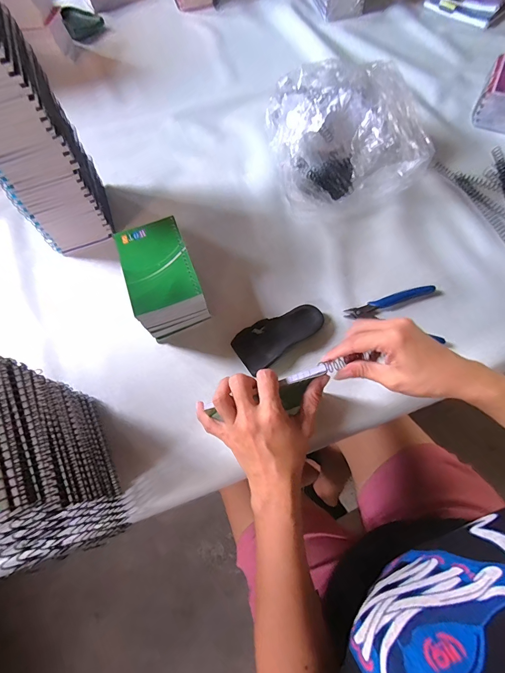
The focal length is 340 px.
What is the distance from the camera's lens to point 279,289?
47.7cm

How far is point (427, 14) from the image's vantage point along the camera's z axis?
2.424 feet

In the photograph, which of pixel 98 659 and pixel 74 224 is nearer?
pixel 74 224

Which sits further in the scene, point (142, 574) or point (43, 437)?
point (142, 574)

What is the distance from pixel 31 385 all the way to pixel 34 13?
77.2 centimetres

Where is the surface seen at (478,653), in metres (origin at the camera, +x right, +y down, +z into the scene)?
(0.129, 0.181, 0.194)

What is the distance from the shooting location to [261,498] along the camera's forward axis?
0.323 meters

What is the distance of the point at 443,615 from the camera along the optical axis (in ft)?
0.728

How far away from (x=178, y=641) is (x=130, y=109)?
1.340 meters

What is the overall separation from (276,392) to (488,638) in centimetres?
21.1

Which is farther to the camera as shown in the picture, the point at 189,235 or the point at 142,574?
the point at 142,574

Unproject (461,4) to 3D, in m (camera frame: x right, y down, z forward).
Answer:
(0.443, -0.703, 0.720)

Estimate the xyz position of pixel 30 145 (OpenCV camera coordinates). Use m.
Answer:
(-0.254, -0.218, 0.388)

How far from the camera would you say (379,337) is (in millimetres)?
318

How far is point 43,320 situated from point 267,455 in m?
0.375

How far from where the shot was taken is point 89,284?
50.8cm

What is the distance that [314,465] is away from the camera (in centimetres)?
81.7

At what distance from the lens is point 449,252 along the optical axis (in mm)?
485

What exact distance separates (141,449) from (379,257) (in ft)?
1.352

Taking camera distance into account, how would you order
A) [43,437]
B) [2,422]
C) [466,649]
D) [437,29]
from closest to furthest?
1. [466,649]
2. [2,422]
3. [43,437]
4. [437,29]

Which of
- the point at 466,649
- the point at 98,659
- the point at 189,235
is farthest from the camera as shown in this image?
the point at 98,659

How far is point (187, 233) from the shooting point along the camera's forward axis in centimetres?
52.7

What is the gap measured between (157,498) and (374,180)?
52.4 centimetres
